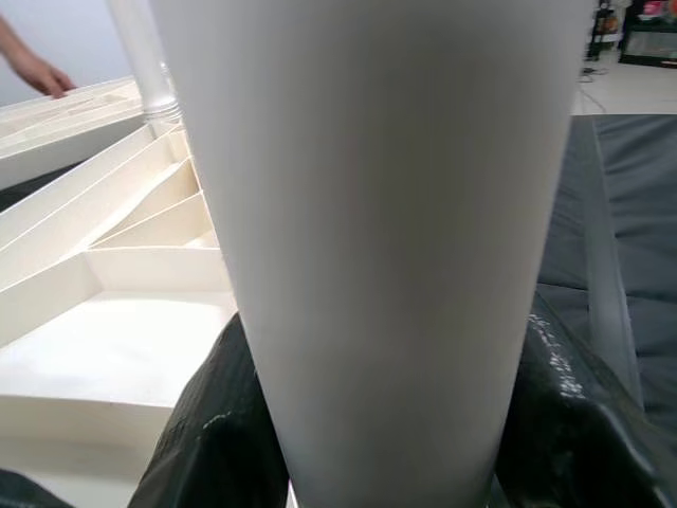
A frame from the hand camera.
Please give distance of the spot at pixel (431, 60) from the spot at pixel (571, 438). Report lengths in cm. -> 5.1
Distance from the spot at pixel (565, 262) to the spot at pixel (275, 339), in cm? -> 27.5
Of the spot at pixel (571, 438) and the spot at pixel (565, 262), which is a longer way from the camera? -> spot at pixel (565, 262)
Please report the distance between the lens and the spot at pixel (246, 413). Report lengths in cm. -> 5.7
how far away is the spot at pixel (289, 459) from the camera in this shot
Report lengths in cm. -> 6.3
